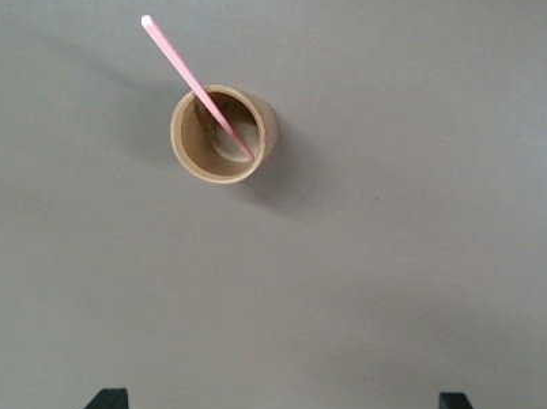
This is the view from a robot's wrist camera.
Say how far the tool tip is from the pink chopstick located at (148, 23). In cm, please. No need to be exact. Tell me briefly.
Answer: The fingertips are 28 centimeters from the pink chopstick located at (148, 23).
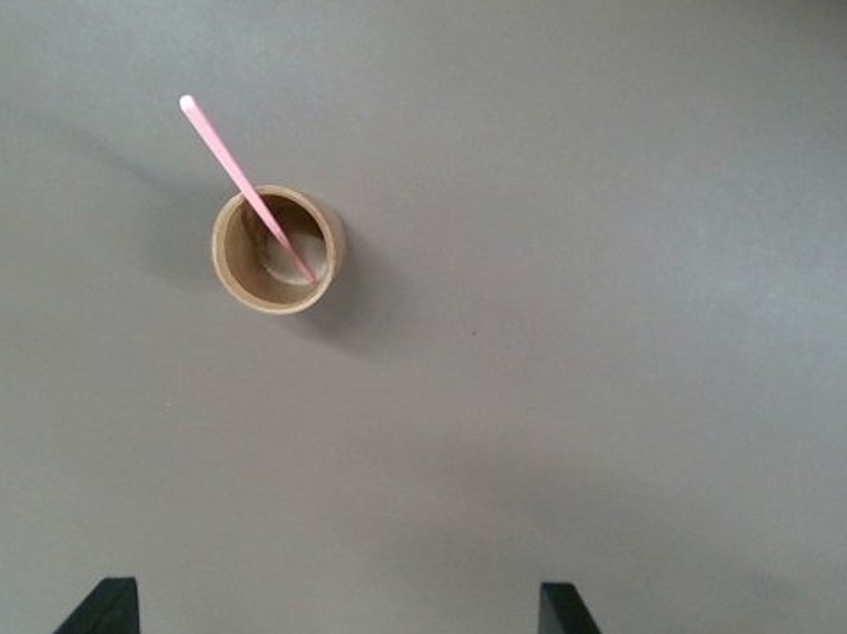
Say how far the tool tip is from the pink chopstick located at (187, 104). In cm, please. No need to be exact. Tell me briefly.
Answer: The fingertips are 27 centimeters from the pink chopstick located at (187, 104).
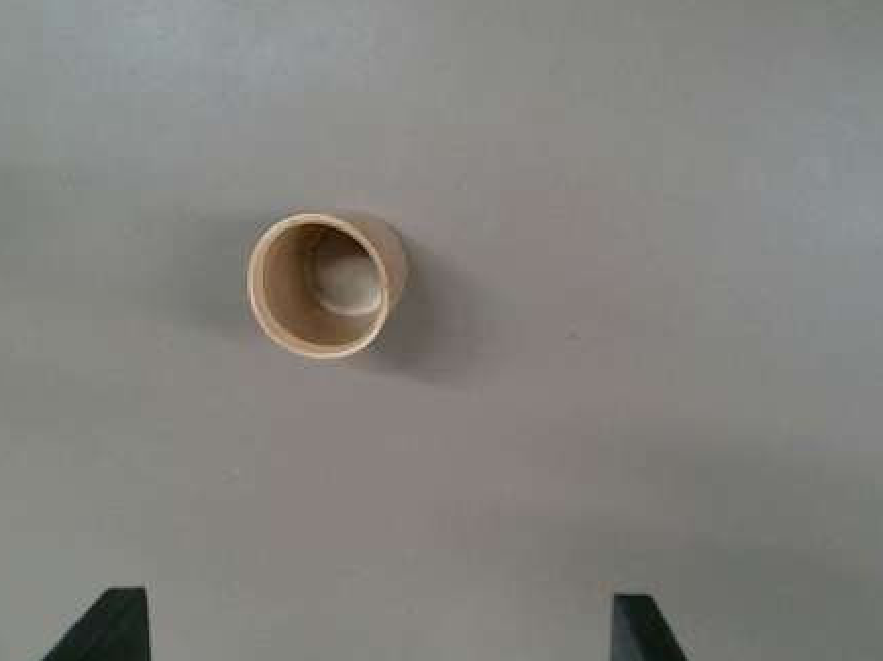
Say how far the tool tip is from the tan cup located at (327, 274). In cm, please. No need to be exact. Tell me briefly.
Answer: The fingertips are 41 centimeters from the tan cup located at (327, 274).
